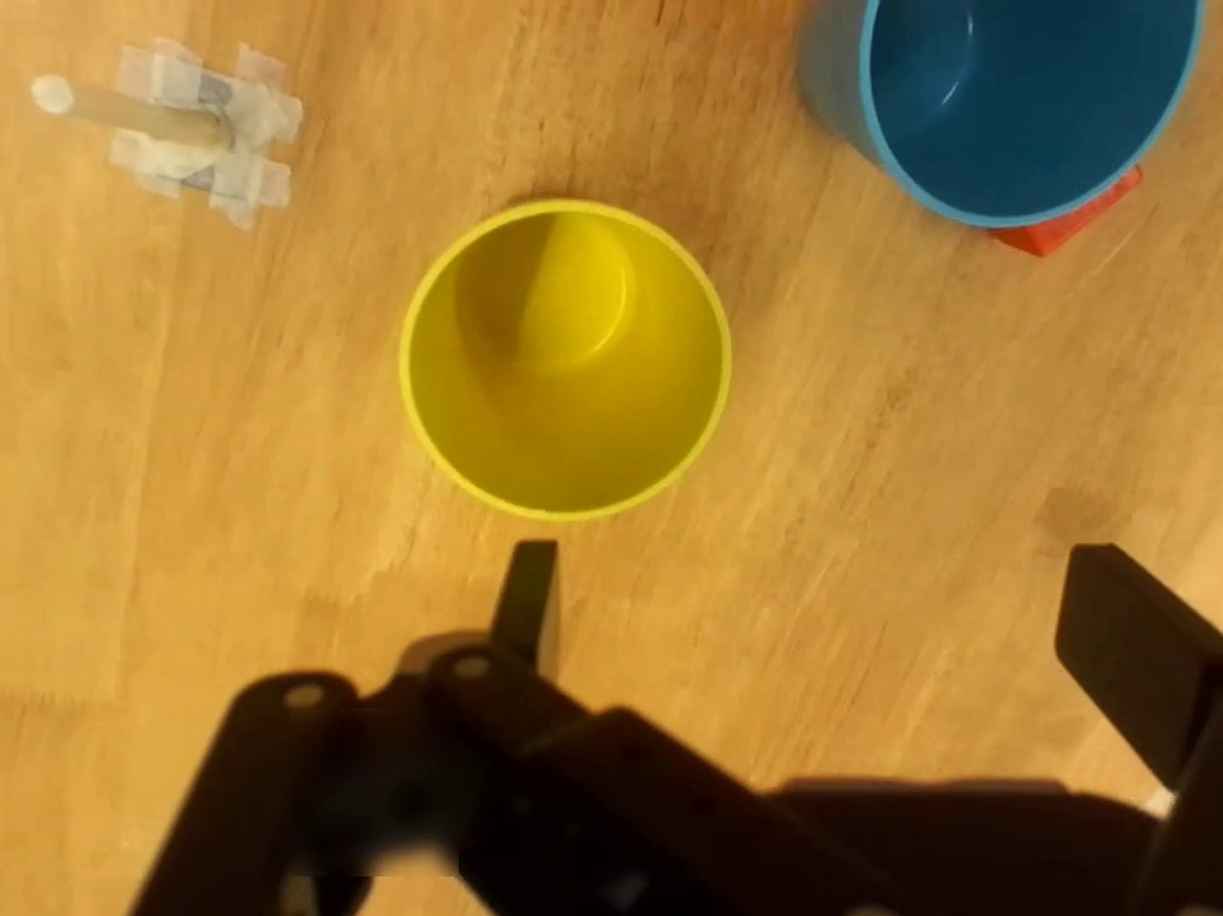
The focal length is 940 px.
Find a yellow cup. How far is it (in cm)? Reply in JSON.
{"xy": [568, 330], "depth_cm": 30.1}
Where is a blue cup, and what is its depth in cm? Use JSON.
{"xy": [999, 97], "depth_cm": 27.0}
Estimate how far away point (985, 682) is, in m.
0.384
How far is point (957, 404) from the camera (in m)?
0.331
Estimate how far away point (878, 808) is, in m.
0.093
